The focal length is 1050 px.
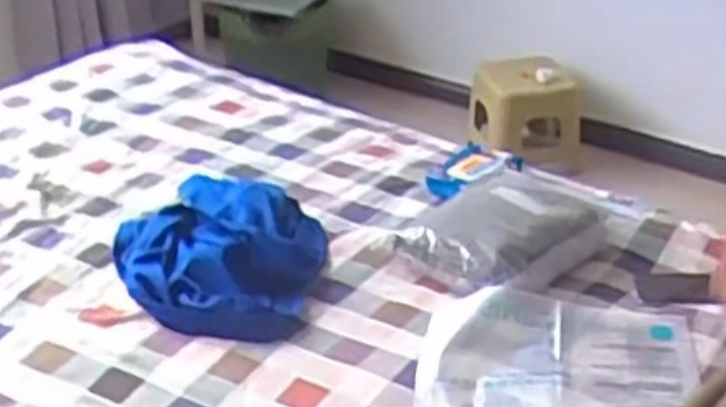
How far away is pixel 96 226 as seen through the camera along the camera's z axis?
1437mm

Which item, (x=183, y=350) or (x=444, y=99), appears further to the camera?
(x=444, y=99)

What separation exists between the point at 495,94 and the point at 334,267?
1.065 metres

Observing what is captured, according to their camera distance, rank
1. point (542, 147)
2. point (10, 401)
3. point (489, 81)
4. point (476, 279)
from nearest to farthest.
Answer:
point (10, 401) → point (476, 279) → point (489, 81) → point (542, 147)

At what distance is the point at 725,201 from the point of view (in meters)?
2.373

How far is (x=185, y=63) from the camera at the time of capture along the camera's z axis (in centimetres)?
177.8

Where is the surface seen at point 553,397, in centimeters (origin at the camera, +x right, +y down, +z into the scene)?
(21.7, 22.3, 118.0)

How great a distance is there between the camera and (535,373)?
1.206 m

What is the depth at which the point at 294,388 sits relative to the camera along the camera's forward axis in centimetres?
121.9

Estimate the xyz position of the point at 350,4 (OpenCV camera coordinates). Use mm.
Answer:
(-28, -464, 2449)

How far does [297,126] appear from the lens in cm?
166.2

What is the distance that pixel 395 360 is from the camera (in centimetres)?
125.9

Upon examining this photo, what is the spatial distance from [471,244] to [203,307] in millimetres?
343

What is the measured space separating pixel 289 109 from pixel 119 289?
0.495 meters

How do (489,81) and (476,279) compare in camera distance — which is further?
(489,81)

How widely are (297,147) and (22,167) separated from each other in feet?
1.295

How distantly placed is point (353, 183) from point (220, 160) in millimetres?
202

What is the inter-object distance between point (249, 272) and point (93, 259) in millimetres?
210

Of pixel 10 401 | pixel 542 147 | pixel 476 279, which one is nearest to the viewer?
pixel 10 401

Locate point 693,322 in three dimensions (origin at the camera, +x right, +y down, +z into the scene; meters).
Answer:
(0.418, 0.151, 1.290)

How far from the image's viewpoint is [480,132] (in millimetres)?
2537

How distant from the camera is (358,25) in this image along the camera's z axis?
249.9 cm
